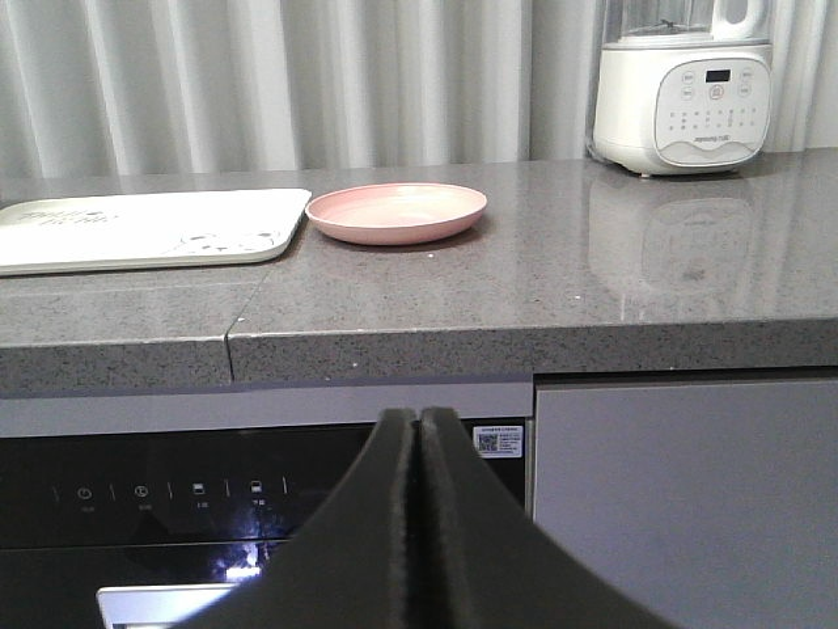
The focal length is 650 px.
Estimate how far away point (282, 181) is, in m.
0.973
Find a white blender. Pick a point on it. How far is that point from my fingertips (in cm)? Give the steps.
Where the fingertips would meet: pixel (420, 457), depth: about 12.0 cm
White blender: pixel (685, 72), depth: about 80.0 cm
Ahead = object depth - fingertip depth = 80.0 - 12.0 = 68.0 cm
Right of the fingertips: about 32.3 cm
Down from the fingertips: about -30.0 cm
Straight-line distance = sqrt(ahead^2 + right^2 + down^2) = sqrt(68.0^2 + 32.3^2 + (-30.0)^2) = 81.0 cm
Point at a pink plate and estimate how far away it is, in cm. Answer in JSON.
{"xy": [385, 212], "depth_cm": 74.4}
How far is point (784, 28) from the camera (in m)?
0.957
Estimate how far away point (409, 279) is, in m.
0.558
